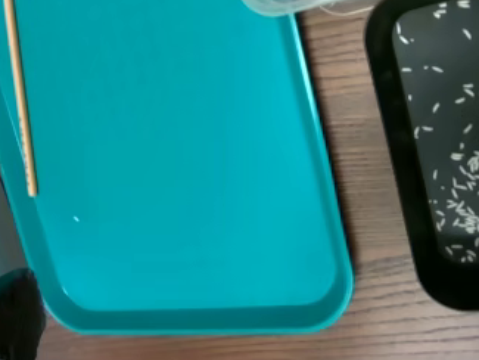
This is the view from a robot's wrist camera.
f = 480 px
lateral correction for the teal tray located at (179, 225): Left.
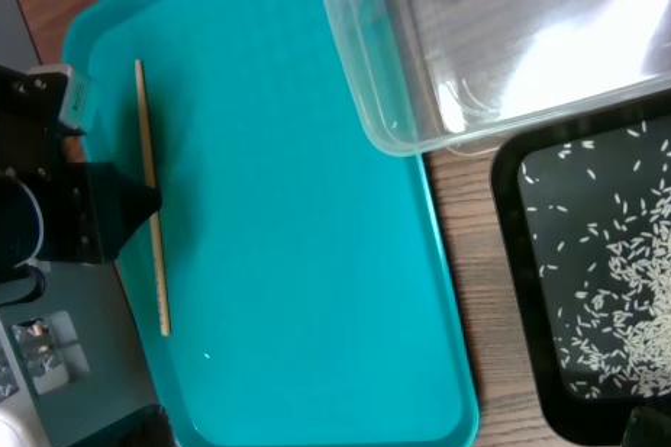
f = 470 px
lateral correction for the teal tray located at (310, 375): Left.
